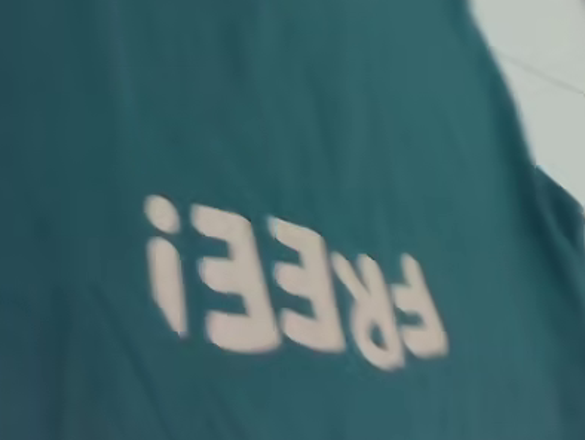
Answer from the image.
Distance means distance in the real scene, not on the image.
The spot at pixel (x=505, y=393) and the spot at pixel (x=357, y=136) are 14.0 centimetres apart.
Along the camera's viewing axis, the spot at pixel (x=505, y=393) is 43.5 centimetres out.
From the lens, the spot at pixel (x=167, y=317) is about 28.9 centimetres away.
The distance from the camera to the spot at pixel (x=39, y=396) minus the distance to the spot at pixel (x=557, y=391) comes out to -23.4 centimetres.
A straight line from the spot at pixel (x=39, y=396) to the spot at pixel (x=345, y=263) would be 16.7 centimetres long.
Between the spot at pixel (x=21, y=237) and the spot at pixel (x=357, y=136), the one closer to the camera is the spot at pixel (x=21, y=237).
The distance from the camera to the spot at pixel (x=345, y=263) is 38.1 centimetres.
